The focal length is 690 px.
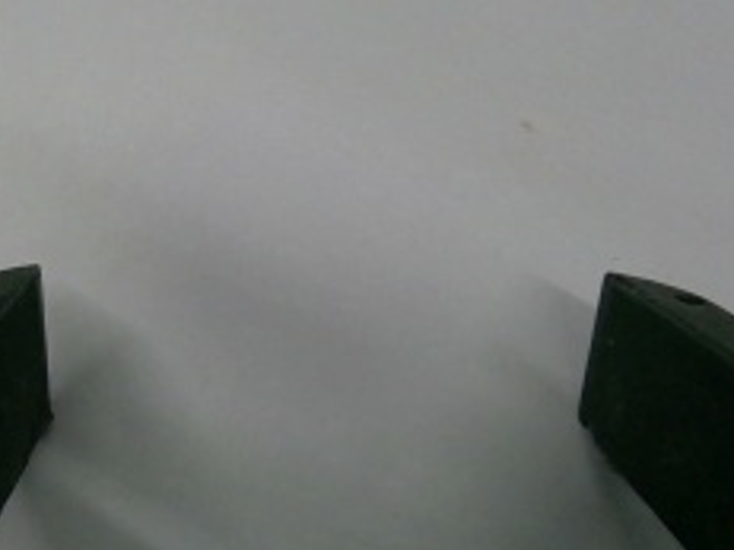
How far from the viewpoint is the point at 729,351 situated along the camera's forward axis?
2.92 inches

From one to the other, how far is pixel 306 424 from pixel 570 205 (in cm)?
5.4

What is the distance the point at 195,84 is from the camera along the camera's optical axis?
116 millimetres

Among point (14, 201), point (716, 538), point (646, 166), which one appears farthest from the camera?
point (646, 166)

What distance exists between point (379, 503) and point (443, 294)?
0.101 ft

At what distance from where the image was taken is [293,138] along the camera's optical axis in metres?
0.112

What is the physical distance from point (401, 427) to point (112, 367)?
1.53 inches

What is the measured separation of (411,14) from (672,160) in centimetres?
5.3

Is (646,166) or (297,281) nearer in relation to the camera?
(297,281)

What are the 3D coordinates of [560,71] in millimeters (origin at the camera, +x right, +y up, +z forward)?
(34, 37, 130)

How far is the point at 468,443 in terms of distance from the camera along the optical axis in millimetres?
93

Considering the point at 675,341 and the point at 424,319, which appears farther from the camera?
the point at 424,319

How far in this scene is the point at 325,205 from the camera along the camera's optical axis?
10.6 cm

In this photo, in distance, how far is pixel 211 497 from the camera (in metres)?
0.084

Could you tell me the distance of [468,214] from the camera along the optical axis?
4.30 inches

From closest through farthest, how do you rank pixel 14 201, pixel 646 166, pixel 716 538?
pixel 716 538 < pixel 14 201 < pixel 646 166

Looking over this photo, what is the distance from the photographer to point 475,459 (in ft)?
0.304

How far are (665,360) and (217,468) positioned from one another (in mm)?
53

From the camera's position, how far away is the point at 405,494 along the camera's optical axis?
0.089 m

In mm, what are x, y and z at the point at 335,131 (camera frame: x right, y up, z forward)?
(-6, 24, 114)

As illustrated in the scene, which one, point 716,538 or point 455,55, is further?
point 455,55

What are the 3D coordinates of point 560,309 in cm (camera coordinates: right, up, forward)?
(2.7, -0.5, 10.4)

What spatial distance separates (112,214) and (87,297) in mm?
14
